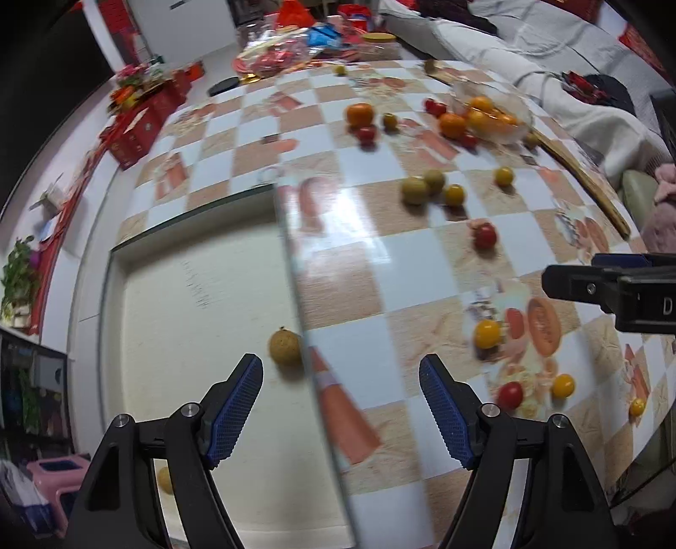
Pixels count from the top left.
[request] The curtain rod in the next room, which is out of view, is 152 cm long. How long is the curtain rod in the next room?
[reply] The curtain rod in the next room is 152 cm long.
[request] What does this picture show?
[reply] A gripper with blue-padded fingers is held over a checkered table scattered with small round fruits, with a white tray on the left and a covered sofa behind.
[request] Can you tell how far the brown round fruit located at x=286, y=347 is from the camera? Reply in plain English.
[reply] The brown round fruit located at x=286, y=347 sits about 16.8 cm away.
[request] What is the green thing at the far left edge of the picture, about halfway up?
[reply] A leafy plant
[request] Is it the case that the spot at pixel x=349, y=121 is closer to the camera than the spot at pixel x=233, y=322? Return a boolean.
[reply] false
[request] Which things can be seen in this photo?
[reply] A checkered table, a shallow white tray, small round fruits in several colours, a clear bowl, a draped sofa, a plant and black gripper fingers with blue pads are in view.
